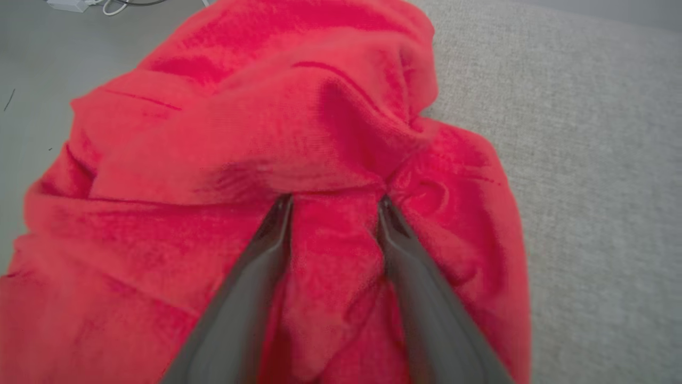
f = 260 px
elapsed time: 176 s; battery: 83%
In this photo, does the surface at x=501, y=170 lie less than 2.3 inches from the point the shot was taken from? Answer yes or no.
no
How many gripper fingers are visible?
Two
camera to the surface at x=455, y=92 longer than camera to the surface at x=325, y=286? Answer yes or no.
yes
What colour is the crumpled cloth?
Pinkish red
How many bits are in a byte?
Eight bits
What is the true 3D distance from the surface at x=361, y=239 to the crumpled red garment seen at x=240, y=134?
approximately 2.1 inches
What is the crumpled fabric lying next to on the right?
The crumpled fabric is next to a grey textured surface.
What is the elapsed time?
The elapsed time is 176 s.
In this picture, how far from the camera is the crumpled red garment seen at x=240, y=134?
approximately 3.3 inches
